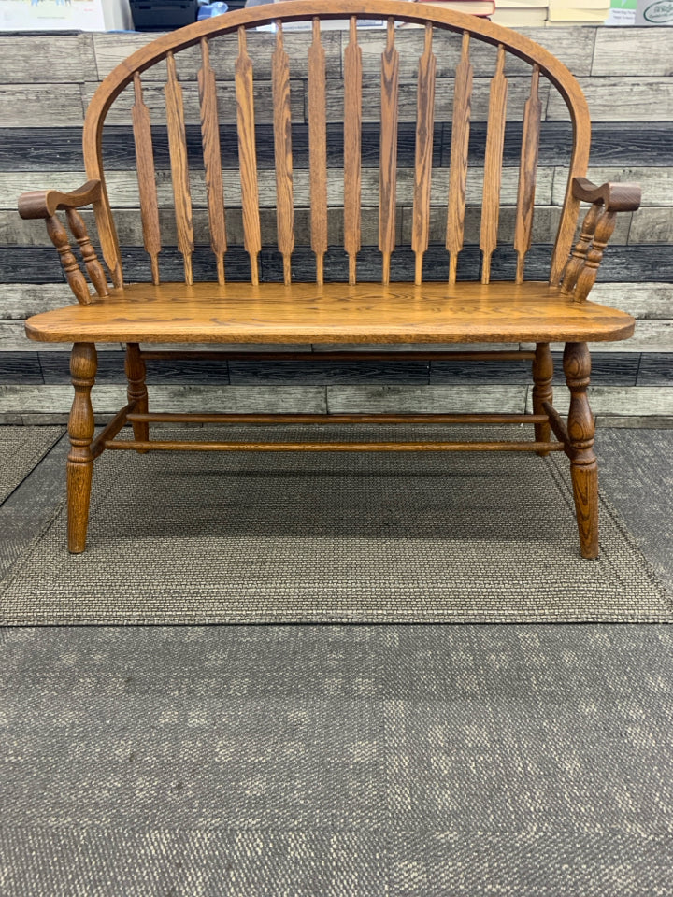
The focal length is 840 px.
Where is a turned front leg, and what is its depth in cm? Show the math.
Position in the image: (582, 446)
Edges: (575, 343), (590, 556)
Apparent span = sqrt((590 - 575)^2 + (556 - 343)^2) = 214 px
Physical span ≈ 41.6 cm
Depth = focal length * physical span / apparent span = 840 * 41.6 / 214 = 163.3 cm
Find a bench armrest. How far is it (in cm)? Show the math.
Position in the image: (595, 231)
Edges: (572, 297), (612, 184)
Apparent span = sqrt((612 - 572)^2 + (297 - 184)^2) = 120 px
Physical span ≈ 22.8 cm
Depth = focal length * physical span / apparent span = 840 * 22.8 / 120 = 159.6 cm
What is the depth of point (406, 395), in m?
2.24
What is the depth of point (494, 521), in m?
1.80
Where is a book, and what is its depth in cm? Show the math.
Position in the image: (520, 17)
Edges: (489, 17), (546, 16)
Apparent span = sqrt((546 - 489)^2 + (17 - 16)^2) = 57 px
Physical span ≈ 12.7 cm
Depth = focal length * physical span / apparent span = 840 * 12.7 / 57 = 187.2 cm
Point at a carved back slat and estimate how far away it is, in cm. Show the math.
Position in the image: (351, 148)
Edges: (351, 282), (353, 17)
Apparent span = sqrt((353 - 351)^2 + (282 - 17)^2) = 265 px
Physical span ≈ 56.9 cm
Depth = focal length * physical span / apparent span = 840 * 56.9 / 265 = 180.4 cm
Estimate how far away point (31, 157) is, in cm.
202.6
